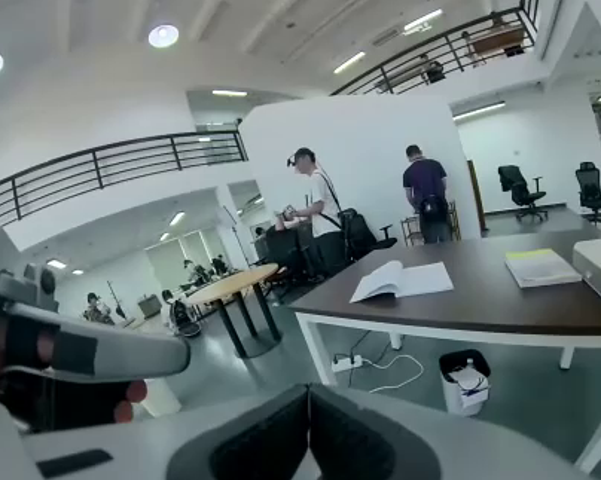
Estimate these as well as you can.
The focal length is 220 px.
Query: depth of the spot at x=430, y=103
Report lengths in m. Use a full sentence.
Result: From the lens, the spot at x=430, y=103 is about 2.58 m away.
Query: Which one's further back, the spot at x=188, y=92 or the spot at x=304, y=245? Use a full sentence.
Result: For the spot at x=188, y=92 versus the spot at x=304, y=245, the deeper object is the spot at x=188, y=92.
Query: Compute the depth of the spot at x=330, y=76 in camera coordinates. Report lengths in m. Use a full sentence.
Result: Looking through the camera, the spot at x=330, y=76 is about 4.91 m away.
